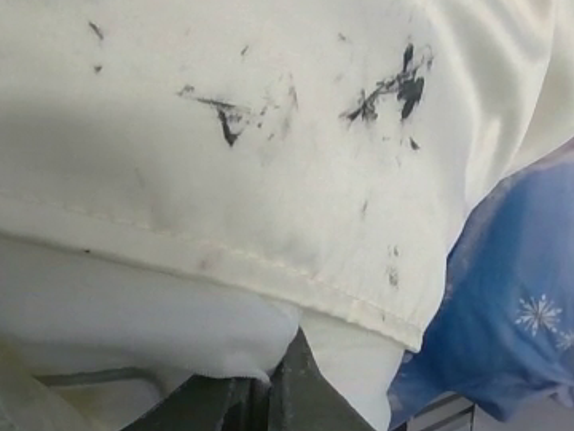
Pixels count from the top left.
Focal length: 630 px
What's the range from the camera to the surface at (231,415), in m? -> Depth: 0.088 metres.
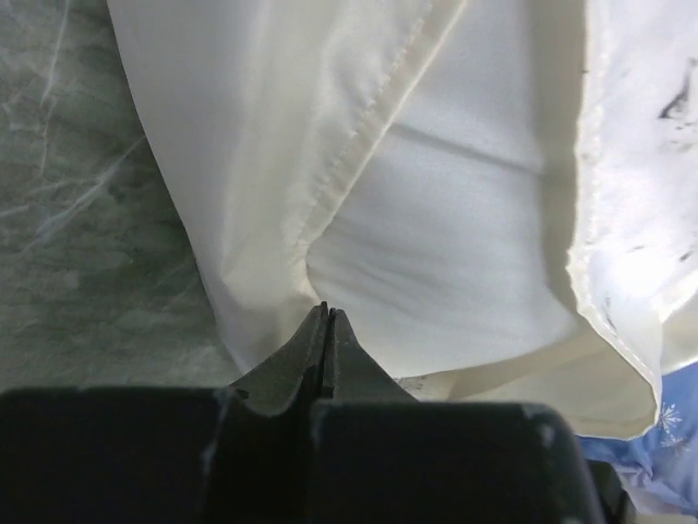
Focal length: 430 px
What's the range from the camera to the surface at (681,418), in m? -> Depth: 0.504 metres.
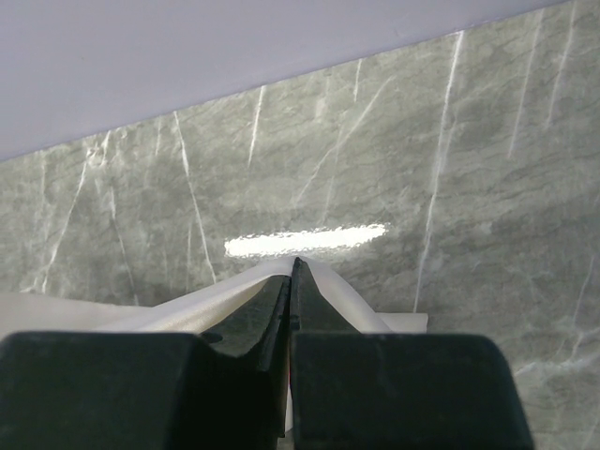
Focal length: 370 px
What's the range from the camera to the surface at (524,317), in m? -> Depth: 0.233 metres.
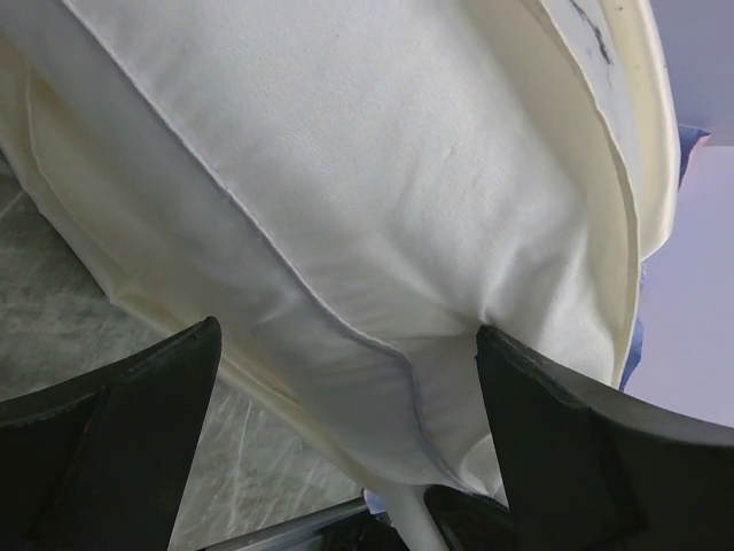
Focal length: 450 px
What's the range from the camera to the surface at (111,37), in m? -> Depth: 0.098 metres.
